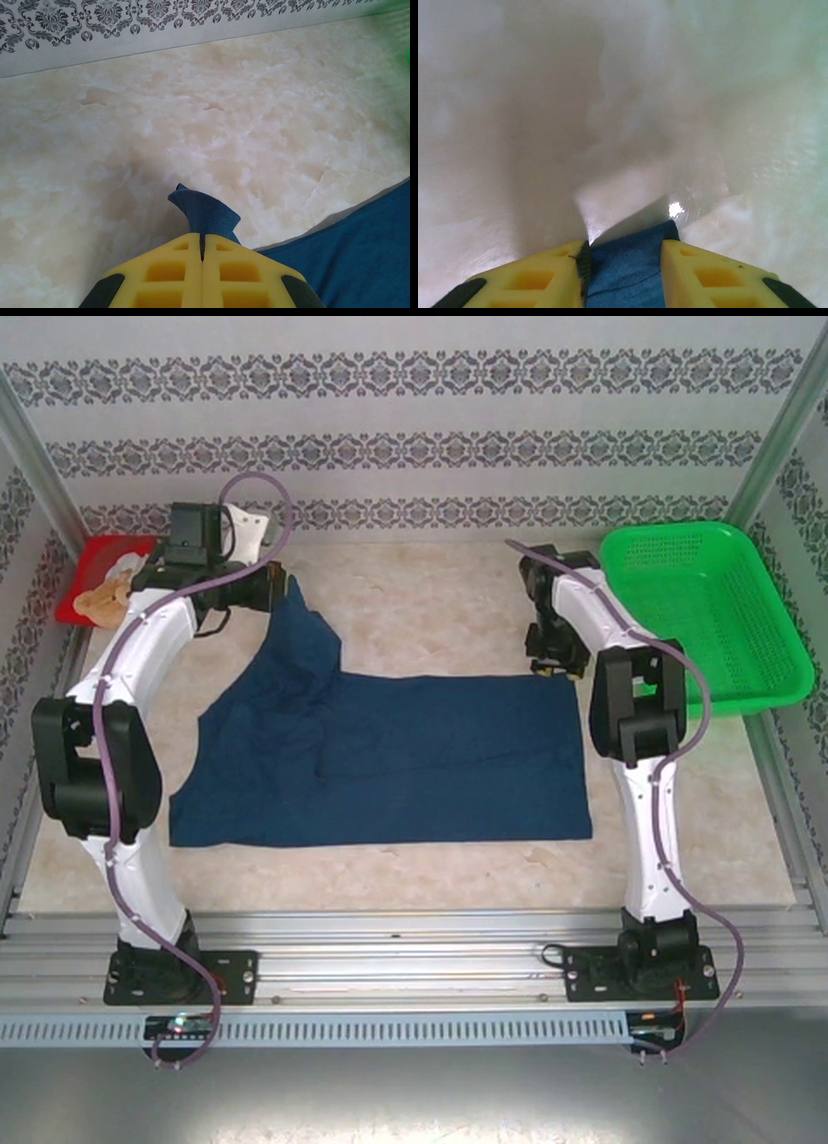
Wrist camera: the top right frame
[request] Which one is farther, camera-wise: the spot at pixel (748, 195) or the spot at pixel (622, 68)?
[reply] the spot at pixel (748, 195)
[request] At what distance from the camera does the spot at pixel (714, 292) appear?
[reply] approximately 6 cm
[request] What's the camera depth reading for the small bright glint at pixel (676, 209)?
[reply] approximately 10 cm
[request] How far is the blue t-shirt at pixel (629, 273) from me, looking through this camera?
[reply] approximately 10 cm
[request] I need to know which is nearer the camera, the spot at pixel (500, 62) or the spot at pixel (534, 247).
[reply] the spot at pixel (500, 62)
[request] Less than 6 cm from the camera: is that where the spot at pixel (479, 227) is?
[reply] no
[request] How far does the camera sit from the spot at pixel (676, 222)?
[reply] approximately 10 cm
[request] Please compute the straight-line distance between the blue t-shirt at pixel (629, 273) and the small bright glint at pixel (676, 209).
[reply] approximately 3 cm
